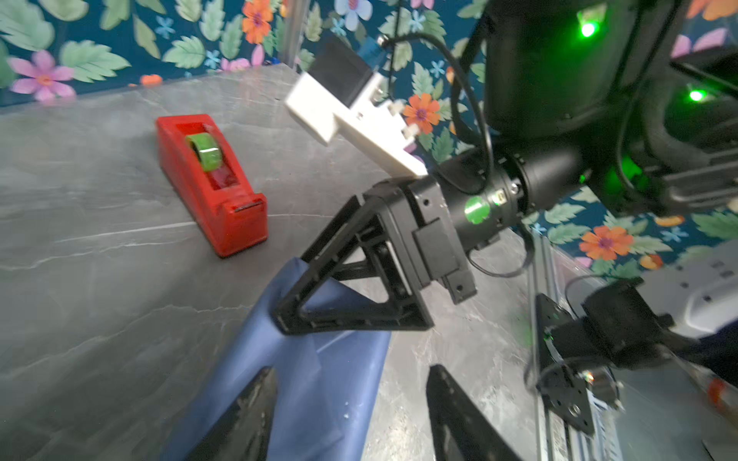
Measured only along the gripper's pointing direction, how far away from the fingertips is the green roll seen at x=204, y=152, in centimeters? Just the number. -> 22.0
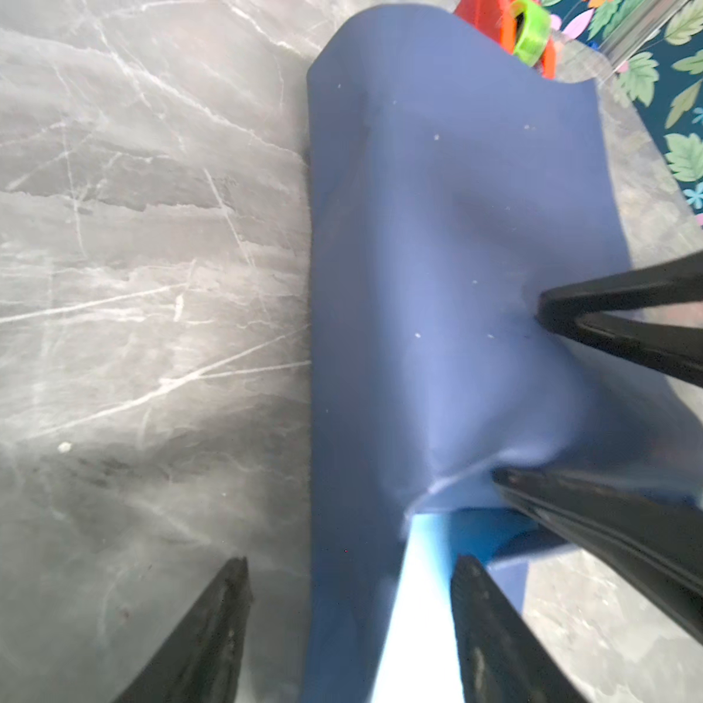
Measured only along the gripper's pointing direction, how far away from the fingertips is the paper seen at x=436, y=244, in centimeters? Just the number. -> 6.9
